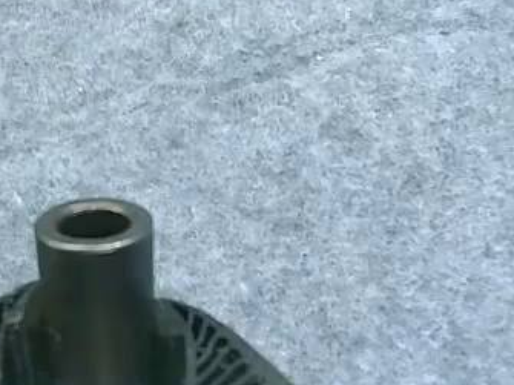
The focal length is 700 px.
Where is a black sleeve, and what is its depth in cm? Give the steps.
Location: (94, 302)
Opposite edges: (25, 317), (155, 317)
Apparent size = 155 - 25 = 130 px
Actual size ~ 2.0 cm
Depth = focal length * actual size / apparent size = 700 * 2.0 / 130 = 10.8 cm
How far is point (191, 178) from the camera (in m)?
0.180
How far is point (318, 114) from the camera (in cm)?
18.1
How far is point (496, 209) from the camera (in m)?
0.167
